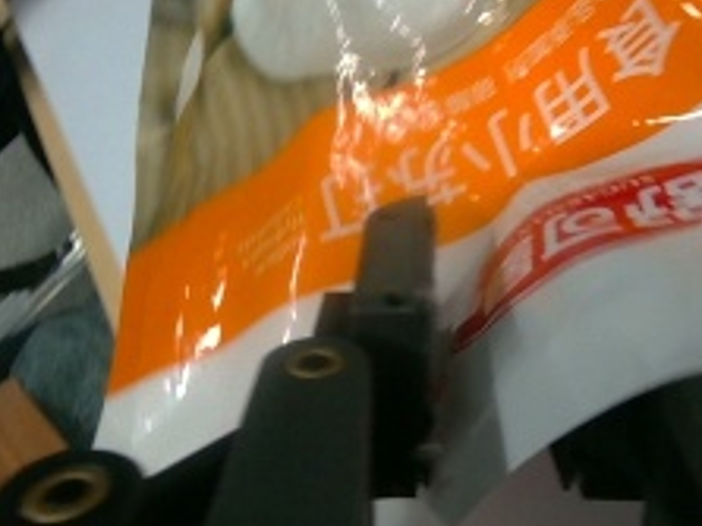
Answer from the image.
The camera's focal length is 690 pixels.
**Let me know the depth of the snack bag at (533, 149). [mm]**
The camera is 115 mm from the snack bag at (533, 149).

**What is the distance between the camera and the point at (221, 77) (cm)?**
Looks like 18.4 cm.

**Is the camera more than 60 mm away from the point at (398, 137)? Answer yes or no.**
Yes.

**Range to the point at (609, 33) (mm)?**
112 mm, roughly.

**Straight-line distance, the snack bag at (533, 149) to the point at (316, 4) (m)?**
Somewhere around 0.080 m.

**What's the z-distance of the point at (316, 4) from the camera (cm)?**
About 16.8 cm.

